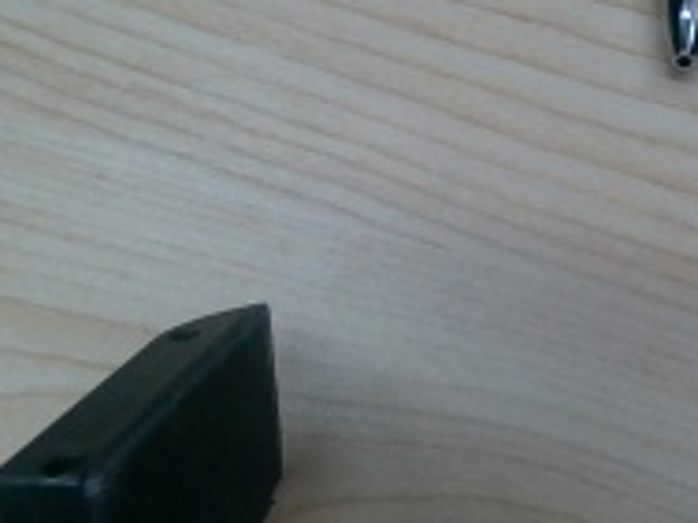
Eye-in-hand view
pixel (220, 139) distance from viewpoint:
13.6 centimeters.
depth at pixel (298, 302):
12.0 centimeters.
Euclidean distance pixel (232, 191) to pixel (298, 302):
2.2 centimeters.
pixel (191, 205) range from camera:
13.0 centimeters.
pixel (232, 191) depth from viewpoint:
13.0 centimeters.
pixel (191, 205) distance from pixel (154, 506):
6.6 centimeters.
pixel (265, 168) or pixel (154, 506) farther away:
Pixel (265, 168).
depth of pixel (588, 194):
12.0 centimeters.
